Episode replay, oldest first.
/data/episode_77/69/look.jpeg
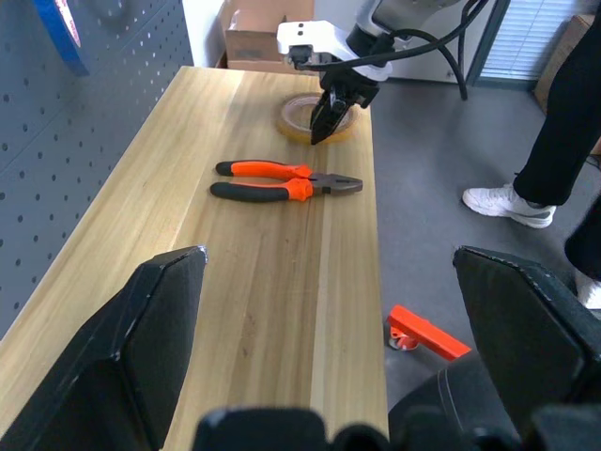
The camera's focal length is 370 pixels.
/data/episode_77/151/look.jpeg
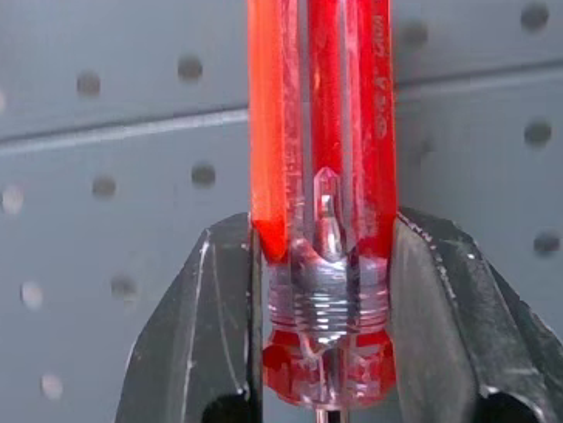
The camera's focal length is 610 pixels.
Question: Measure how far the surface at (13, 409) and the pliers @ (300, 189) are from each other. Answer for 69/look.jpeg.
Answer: The distance separating the surface at (13, 409) and the pliers @ (300, 189) is roughly 28.5 cm.

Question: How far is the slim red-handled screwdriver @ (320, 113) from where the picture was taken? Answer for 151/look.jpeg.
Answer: From where the picture was taken, the slim red-handled screwdriver @ (320, 113) is about 9.4 cm away.

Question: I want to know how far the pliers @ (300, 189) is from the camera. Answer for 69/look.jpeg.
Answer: The image puts the pliers @ (300, 189) at a depth of 37.9 cm.

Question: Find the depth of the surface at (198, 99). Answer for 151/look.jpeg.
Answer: In camera coordinates, the surface at (198, 99) has a depth of 15.0 cm.

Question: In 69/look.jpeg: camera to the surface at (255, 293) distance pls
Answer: The surface at (255, 293) has a depth from the camera of 31.4 cm.

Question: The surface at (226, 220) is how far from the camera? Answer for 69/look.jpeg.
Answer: The surface at (226, 220) lies at roughly 36.6 cm from the camera.

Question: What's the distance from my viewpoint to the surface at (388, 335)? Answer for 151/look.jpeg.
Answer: The distance from the camera to the surface at (388, 335) is 9.8 cm.

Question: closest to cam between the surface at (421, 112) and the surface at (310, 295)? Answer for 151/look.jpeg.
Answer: Out of the surface at (421, 112) and the surface at (310, 295), closest to the camera is the surface at (310, 295).

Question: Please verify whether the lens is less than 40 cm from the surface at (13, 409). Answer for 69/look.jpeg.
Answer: Yes

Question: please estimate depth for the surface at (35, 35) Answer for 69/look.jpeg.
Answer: The image puts the surface at (35, 35) at a depth of 27.3 cm.

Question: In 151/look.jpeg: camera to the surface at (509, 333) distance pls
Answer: The surface at (509, 333) sits 7.0 cm from the camera.

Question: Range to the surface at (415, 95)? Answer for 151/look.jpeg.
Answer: Measured from the camera, the surface at (415, 95) is 14.6 cm away.

